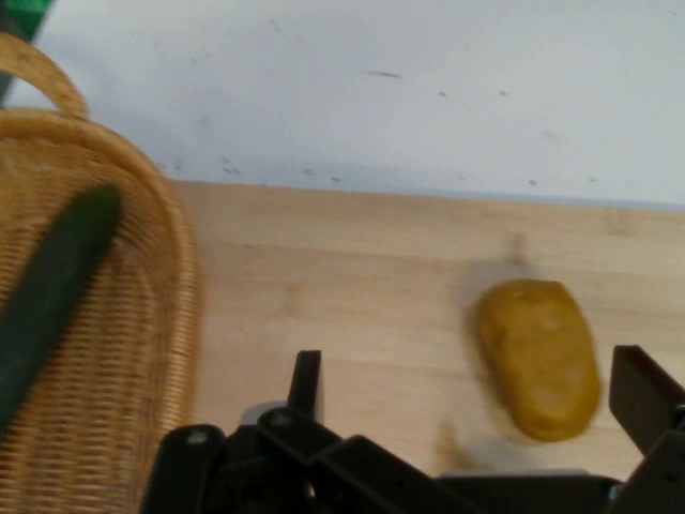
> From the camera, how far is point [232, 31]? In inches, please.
20.6 inches
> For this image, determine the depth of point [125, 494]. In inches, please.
14.4 inches
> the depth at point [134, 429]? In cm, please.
37.9 centimeters
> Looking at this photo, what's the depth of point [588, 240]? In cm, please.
43.9 centimeters
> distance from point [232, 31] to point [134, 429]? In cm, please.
31.8 centimeters
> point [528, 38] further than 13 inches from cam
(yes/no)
yes
